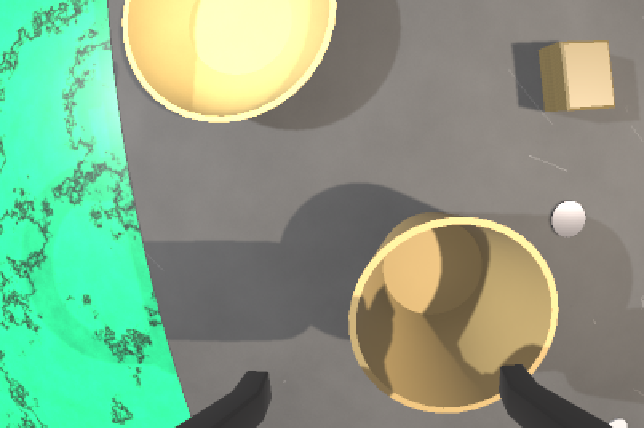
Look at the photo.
Query: Check whether the end effector's approach axis comes within 0.05 m of the coin at x=568, y=219. (Y/N)
Result: N
Query: How far should I advance the hand so its fingertips are level with the coin at x=568, y=219? No need to be exact.
Result: around 0.11 m
Query: State the up/down offset of the coin at x=619, y=425 from the gripper's pointing line in the end effector's frame. No need to be exact.
Result: 0.11 m down
